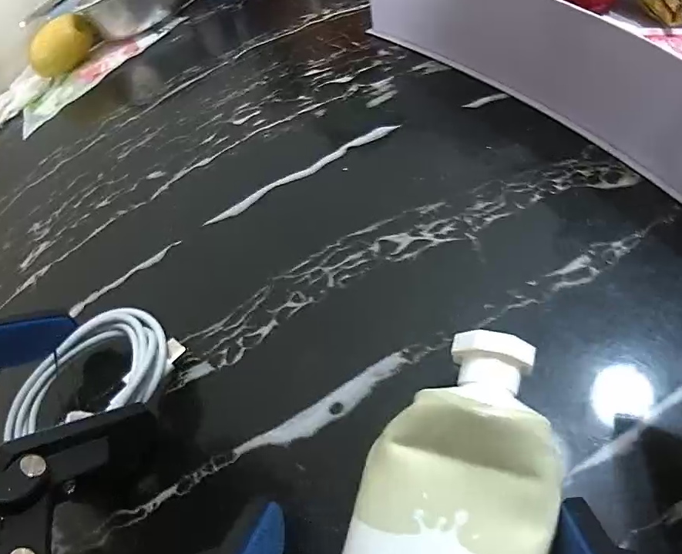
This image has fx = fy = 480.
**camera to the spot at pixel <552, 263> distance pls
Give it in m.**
0.15 m.

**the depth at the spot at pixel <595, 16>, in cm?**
14 cm.

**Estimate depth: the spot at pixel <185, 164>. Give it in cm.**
22 cm.

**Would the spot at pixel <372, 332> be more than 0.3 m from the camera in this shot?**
No.

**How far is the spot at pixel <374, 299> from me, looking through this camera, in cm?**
15 cm.

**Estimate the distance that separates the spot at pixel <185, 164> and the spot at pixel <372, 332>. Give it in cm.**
13 cm.

